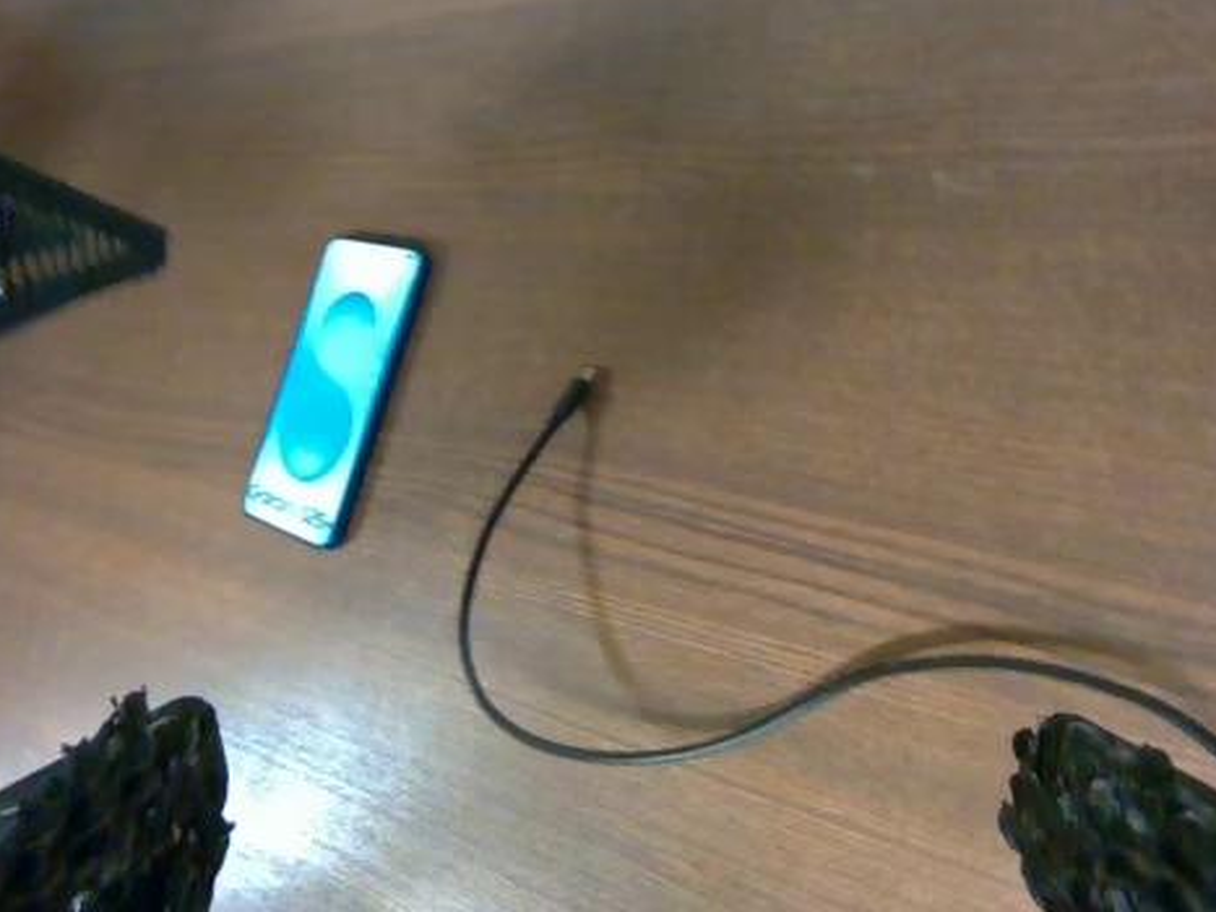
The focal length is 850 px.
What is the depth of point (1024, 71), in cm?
31.5
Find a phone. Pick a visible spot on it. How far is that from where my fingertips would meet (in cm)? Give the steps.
Where the fingertips would meet: pixel (631, 750), depth: about 9.5 cm
Phone: pixel (371, 274), depth: about 44.4 cm
Ahead = object depth - fingertip depth = 44.4 - 9.5 = 34.9 cm
Right of the fingertips: about -13.7 cm
Down from the fingertips: about -12.1 cm
Straight-line distance = sqrt(ahead^2 + right^2 + down^2) = sqrt(34.9^2 + (-13.7)^2 + (-12.1)^2) = 39.4 cm
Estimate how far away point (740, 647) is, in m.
0.320
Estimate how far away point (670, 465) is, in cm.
35.0
